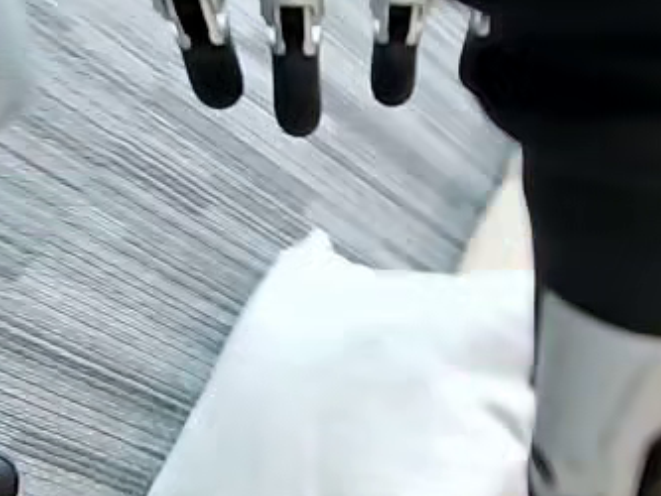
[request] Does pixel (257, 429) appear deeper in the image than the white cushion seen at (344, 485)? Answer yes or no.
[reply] yes
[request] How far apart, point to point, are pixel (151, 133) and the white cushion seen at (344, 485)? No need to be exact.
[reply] Somewhere around 44 cm.
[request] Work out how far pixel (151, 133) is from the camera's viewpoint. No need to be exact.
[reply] Estimated at 66 cm.
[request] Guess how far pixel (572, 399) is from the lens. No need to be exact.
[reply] Somewhere near 8 cm.
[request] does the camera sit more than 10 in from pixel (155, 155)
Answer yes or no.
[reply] yes
